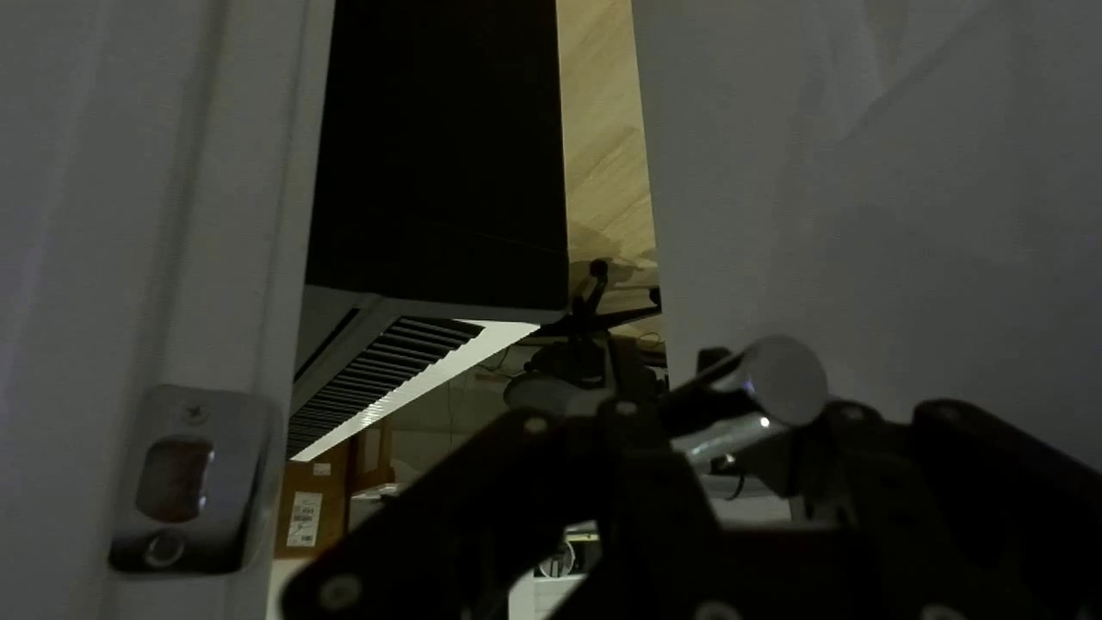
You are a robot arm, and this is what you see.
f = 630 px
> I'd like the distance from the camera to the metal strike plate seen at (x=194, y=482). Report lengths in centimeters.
19.9cm
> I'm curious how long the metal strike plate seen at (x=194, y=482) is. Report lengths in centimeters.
5.6cm
